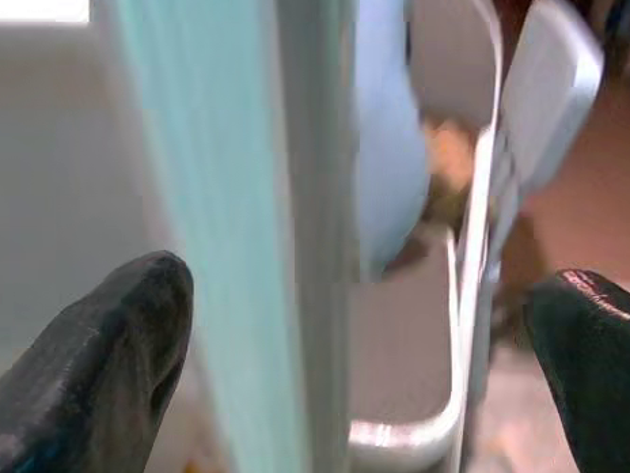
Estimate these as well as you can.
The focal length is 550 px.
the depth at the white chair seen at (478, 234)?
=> It's roughly 27.5 inches from the lens.
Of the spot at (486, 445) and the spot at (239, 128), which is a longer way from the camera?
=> The spot at (486, 445), I'd say.
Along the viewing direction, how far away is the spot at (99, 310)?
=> That's 2.9 inches.
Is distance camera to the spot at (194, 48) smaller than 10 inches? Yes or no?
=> Yes.
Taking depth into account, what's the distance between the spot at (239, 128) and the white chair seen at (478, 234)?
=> Estimated: 21.6 inches.
